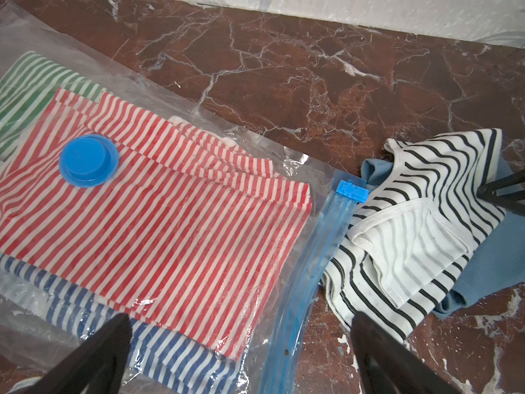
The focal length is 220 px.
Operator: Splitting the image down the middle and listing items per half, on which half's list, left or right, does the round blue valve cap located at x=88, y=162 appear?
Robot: left
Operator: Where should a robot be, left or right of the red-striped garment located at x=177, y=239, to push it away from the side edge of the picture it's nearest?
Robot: left
